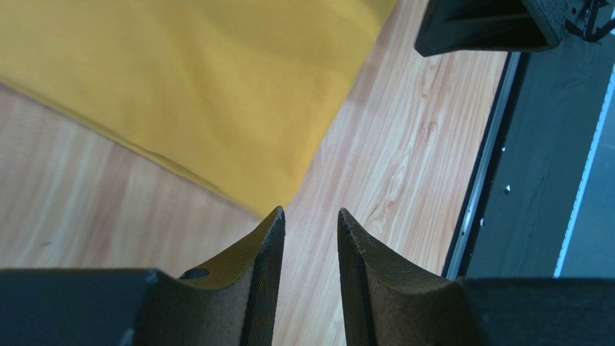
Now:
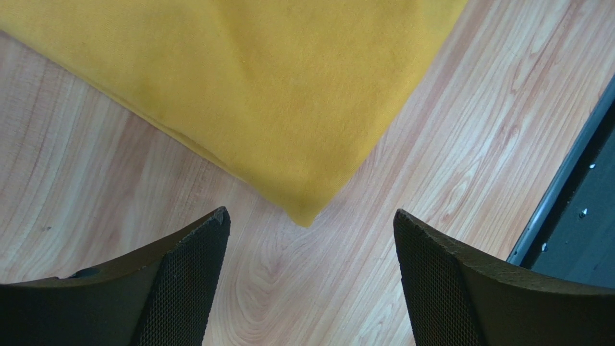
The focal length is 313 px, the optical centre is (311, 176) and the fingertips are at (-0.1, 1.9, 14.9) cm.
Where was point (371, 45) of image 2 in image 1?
[299, 77]
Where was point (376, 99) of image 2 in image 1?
[308, 118]
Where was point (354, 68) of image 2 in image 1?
[288, 95]
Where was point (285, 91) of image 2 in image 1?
[238, 116]
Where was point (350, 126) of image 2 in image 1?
[291, 140]
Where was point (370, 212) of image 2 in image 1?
[324, 205]
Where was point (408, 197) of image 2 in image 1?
[355, 189]
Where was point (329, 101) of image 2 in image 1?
[272, 122]
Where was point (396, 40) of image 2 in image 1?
[317, 72]
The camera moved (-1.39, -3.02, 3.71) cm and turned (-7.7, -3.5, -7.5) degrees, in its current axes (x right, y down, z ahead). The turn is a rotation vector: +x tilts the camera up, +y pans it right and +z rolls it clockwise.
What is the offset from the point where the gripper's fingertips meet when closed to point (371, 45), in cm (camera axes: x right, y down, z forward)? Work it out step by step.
Same point in image 1: (299, 77)
Lens distortion: small
Corrected for the turn = (299, 77) rotated by (7.7, 3.5, 7.5) degrees = (335, 29)
Disparity in x = 335 - 371 = -36 px
Pixels from centre = 335 - 311 = 24 px
Depth = (focal length * move right - pixels from centre * move ahead) / disparity = (313 * (-1.39) - 24 * 3.71) / (-36) = (-435.07 - 89.04) / (-36) = -524.11 / (-36) = 14.6 cm
Right of the camera = (x - centre x) * depth / focal length = (371 - 311) * 14.6 / 313 = 2.8 cm
Down from the camera = (y - centre y) * depth / focal length = (45 - 176) * 14.6 / 313 = -6.1 cm
From the fingertips = (right, down, depth) - fingertips = (2.8, -6.1, 14.6) - (-0.1, 1.9, 14.9) = (2.9, -8.0, -0.3) cm
If I closed now, would that point be between the fingertips? no
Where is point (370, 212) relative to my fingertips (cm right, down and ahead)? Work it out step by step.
Same point in image 1: (324, 205)
Lens distortion: small
Corrected for the turn = (324, 205) rotated by (7.7, 3.5, 7.5) degrees = (342, 166)
Disparity in y = 166 - 212 = -46 px
Pixels from centre = 166 - 176 = -10 px
Depth = (focal length * move down - pixels from centre * move ahead) / disparity = (313 * (-3.02) - (-10) * 3.71) / (-46) = (-945.26 - (-37.1)) / (-46) = -908.16 / (-46) = 19.7 cm
Right of the camera = (x - centre x) * depth / focal length = (370 - 311) * 19.7 / 313 = 3.7 cm
Down from the camera = (y - centre y) * depth / focal length = (212 - 176) * 19.7 / 313 = 2.3 cm
From the fingertips = (right, down, depth) - fingertips = (3.7, 2.3, 19.7) - (-0.1, 1.9, 14.9) = (3.8, 0.4, 4.8) cm
If I closed now, would that point be between the fingertips? no
